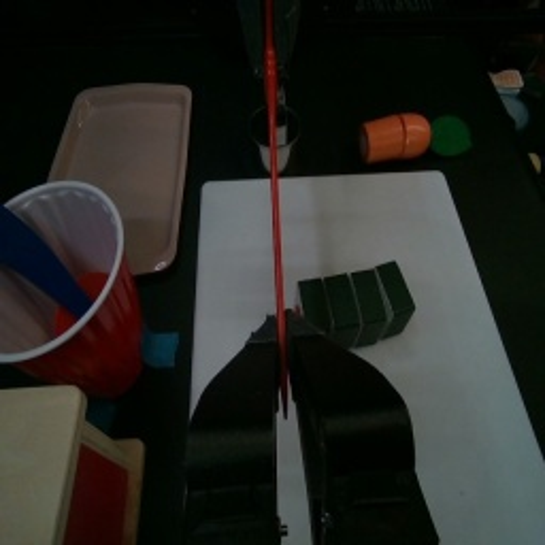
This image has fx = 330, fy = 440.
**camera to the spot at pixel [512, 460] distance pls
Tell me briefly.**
Close to 0.235 m.

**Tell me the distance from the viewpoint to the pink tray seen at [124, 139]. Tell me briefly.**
Depth: 0.373 m.

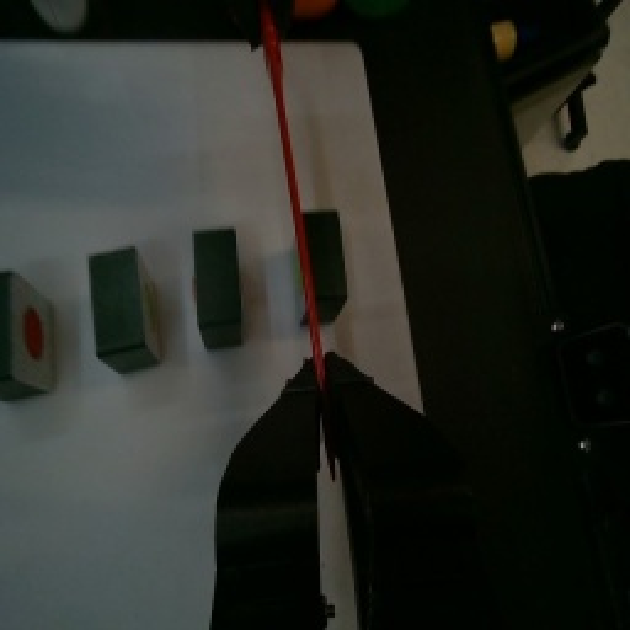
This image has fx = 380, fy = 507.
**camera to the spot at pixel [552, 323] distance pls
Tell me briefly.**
Close to 0.216 m.

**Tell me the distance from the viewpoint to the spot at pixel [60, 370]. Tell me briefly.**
Depth: 0.177 m.

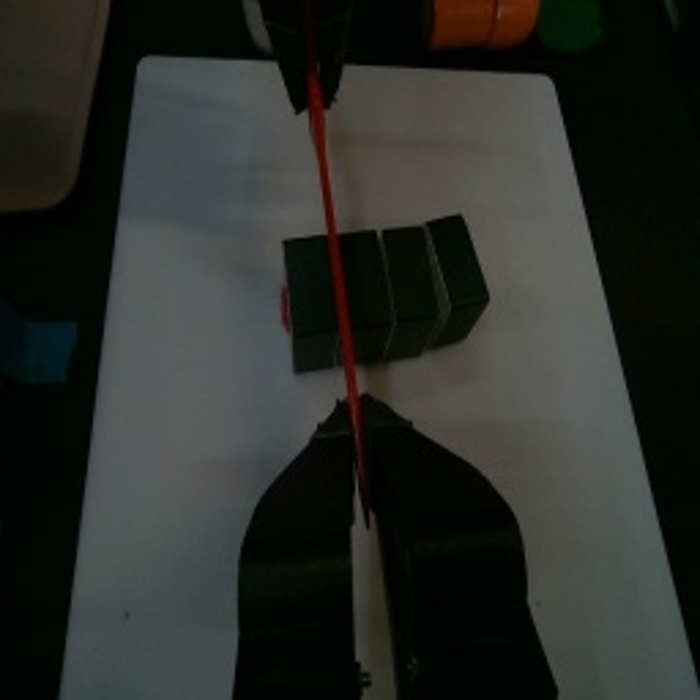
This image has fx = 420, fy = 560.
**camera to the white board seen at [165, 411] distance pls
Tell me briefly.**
Close to 0.187 m.

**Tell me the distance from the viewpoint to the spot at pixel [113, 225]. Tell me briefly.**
Depth: 0.210 m.

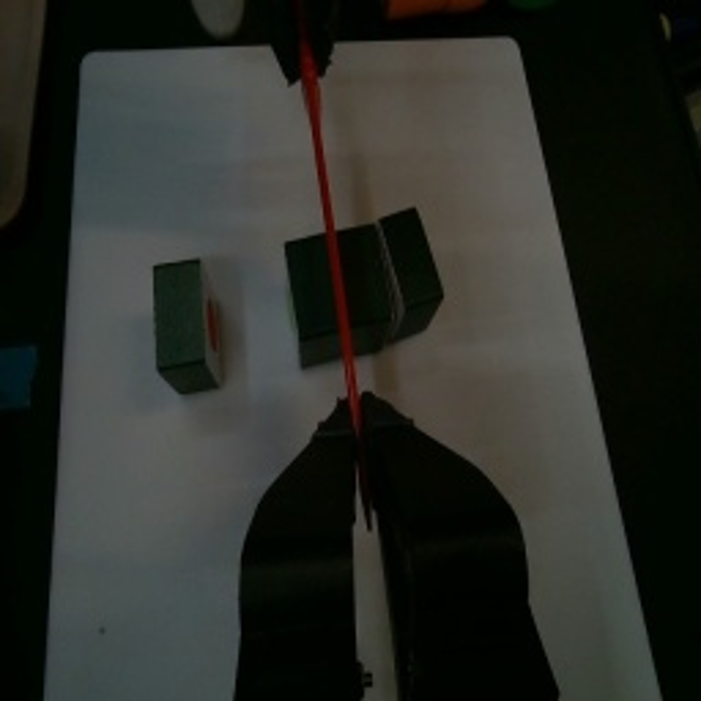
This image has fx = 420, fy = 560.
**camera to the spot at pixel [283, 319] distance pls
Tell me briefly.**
Close to 0.205 m.

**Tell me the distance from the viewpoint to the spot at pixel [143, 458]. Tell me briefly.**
Depth: 0.187 m.

